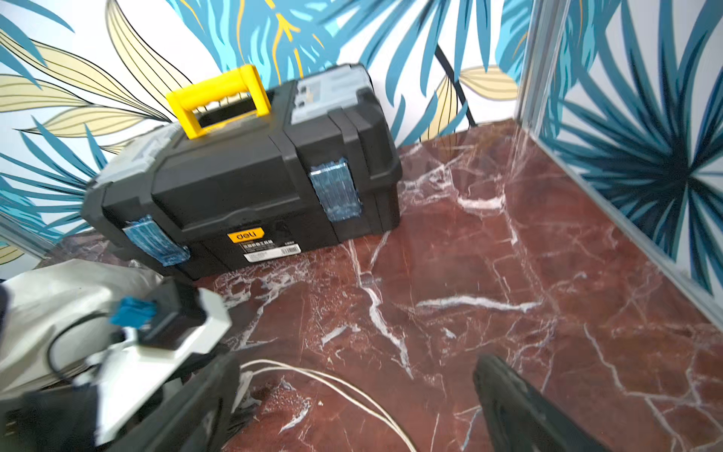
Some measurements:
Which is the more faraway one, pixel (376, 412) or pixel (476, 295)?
Pixel (476, 295)

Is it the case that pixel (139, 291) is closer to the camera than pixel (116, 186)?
Nope

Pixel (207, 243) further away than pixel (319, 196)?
Yep

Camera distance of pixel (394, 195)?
About 13.5 in

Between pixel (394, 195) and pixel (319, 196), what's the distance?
About 4.0 in

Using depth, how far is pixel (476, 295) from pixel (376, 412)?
About 6.4 in

